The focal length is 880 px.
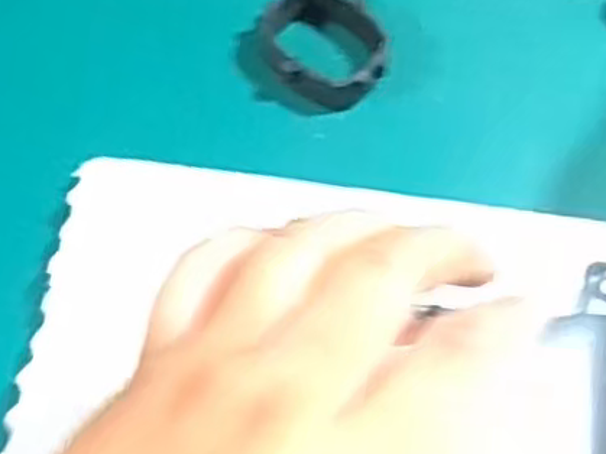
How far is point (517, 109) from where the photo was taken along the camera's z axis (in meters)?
0.339

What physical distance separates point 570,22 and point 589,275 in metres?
0.140

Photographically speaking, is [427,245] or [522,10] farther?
[522,10]

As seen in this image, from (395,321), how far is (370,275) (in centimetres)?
1.2

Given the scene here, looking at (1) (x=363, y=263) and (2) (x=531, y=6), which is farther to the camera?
(2) (x=531, y=6)

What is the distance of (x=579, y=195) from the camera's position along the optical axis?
1.046 feet

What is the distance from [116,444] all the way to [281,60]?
17.9 centimetres

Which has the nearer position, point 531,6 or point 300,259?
point 300,259

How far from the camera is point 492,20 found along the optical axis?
35.4 centimetres

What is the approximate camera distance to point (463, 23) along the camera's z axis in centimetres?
35.5

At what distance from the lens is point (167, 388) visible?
0.192 metres

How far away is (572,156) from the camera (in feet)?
1.069

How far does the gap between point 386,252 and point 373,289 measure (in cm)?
1.1

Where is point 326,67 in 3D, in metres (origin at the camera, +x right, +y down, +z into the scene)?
(0.009, -0.062, 0.343)

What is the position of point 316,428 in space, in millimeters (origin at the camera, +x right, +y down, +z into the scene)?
(3, 40, 177)

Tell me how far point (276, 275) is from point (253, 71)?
0.528ft

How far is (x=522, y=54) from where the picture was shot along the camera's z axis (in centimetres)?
34.7

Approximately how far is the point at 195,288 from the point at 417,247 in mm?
51

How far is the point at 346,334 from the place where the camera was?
0.188 meters

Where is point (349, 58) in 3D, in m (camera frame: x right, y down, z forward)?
(0.018, -0.065, 0.344)

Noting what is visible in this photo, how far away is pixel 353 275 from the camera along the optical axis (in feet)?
0.642
